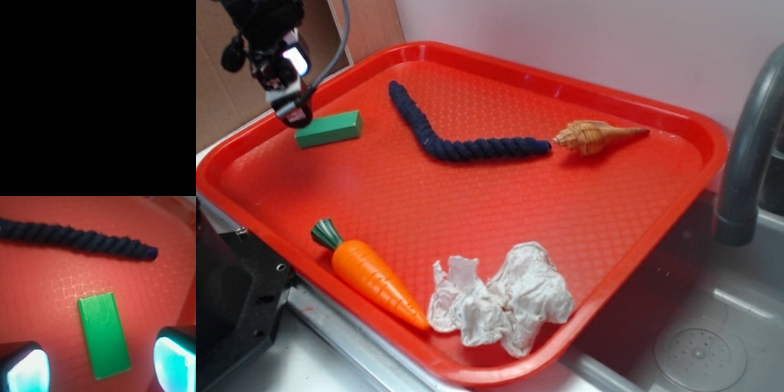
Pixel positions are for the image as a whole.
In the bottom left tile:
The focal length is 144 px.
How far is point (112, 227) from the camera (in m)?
0.142
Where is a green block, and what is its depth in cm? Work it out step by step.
Pixel: (103, 335)
Edge pixels: (95, 295), (114, 375)
Size in the image = sqrt((114 - 95)**2 + (375 - 295)**2) = 82 px
Actual size ~ 6.0 cm
Distance from the camera = focal length * actual size / size in the image = 144 * 6.0 / 82 = 10.5 cm
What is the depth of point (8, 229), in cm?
10.9
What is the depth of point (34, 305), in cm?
11.5
